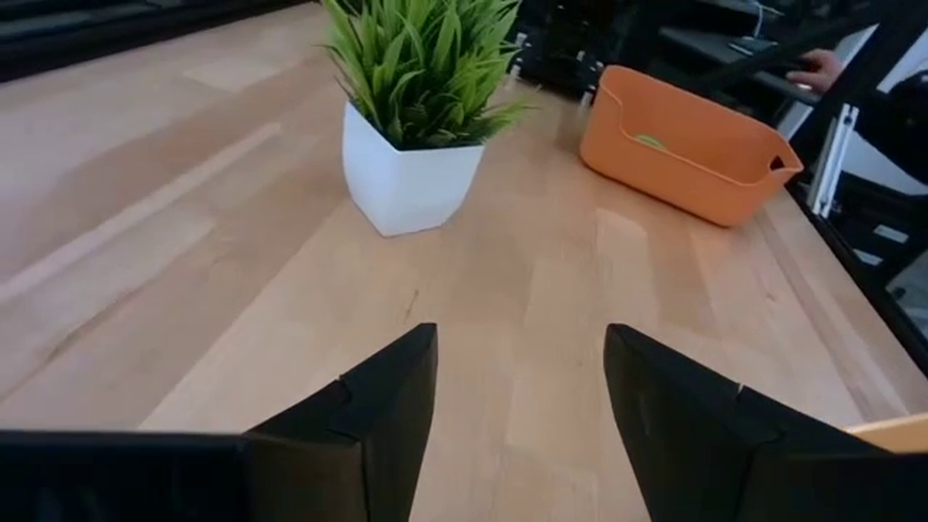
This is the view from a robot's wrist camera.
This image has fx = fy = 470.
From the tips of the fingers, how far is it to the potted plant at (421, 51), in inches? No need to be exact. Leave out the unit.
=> 7
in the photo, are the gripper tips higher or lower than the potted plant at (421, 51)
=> lower
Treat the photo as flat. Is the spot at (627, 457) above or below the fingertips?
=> below
